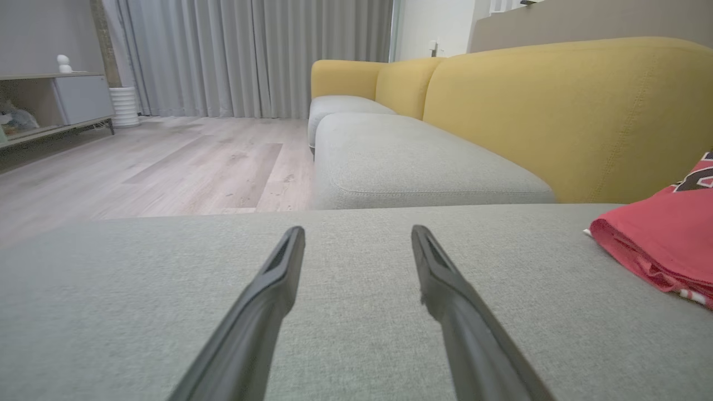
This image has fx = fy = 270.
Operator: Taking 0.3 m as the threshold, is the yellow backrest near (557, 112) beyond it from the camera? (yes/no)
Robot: Yes
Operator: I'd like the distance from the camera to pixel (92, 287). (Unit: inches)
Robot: About 8.6 in from the camera.
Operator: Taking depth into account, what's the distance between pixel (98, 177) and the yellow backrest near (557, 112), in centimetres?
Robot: roughly 202.6 cm
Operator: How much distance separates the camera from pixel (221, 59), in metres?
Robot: 3.035 m.
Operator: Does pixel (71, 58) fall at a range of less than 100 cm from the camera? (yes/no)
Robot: No
